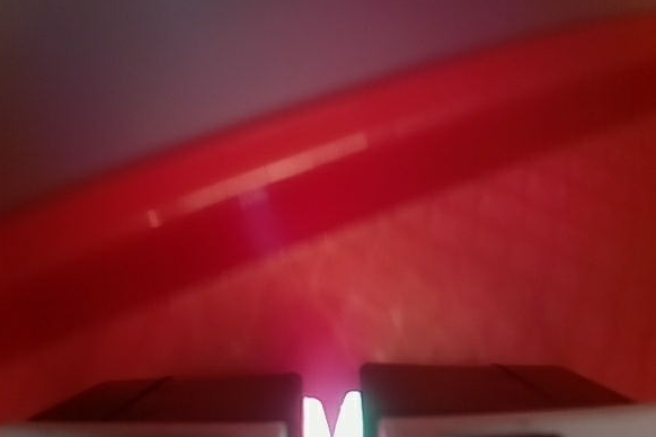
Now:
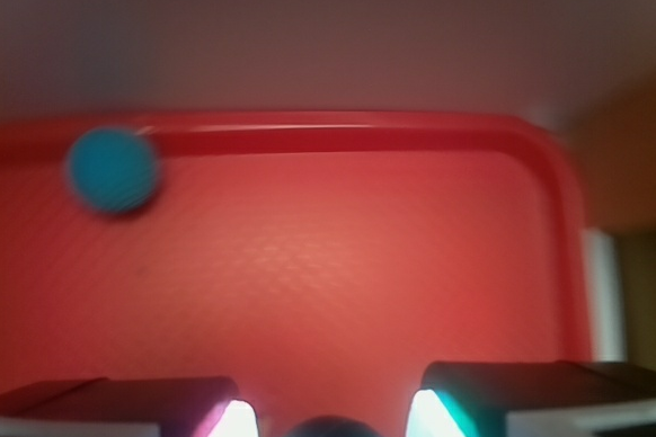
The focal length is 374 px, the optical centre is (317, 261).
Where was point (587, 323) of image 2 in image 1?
out of view
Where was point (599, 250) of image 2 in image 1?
out of view
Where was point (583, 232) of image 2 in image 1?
out of view
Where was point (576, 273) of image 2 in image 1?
out of view
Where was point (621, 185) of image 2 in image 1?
out of view
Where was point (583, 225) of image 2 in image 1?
out of view
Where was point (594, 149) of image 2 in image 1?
out of view
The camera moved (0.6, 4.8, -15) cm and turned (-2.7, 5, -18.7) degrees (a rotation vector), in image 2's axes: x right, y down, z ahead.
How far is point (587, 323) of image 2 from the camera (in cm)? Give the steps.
Match in image 1: out of view, so can't triangulate
Depth: about 23.1 cm
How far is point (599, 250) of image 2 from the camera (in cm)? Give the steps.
Match in image 1: out of view, so can't triangulate
Depth: about 25.1 cm
